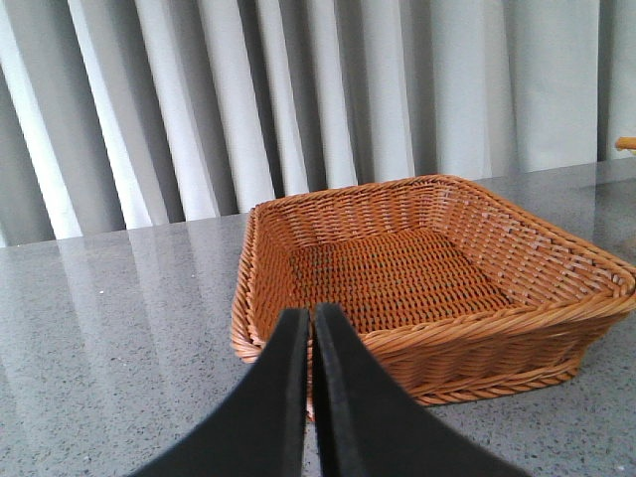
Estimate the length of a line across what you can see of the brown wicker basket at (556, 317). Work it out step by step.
Physical size ≈ 27.3 cm
Edge pixels: (243, 243), (606, 330)
Size in the image = √((606 − 243)² + (330 − 243)²) = 373 px
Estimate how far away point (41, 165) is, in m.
0.718
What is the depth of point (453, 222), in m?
0.514
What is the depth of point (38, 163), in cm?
71.8
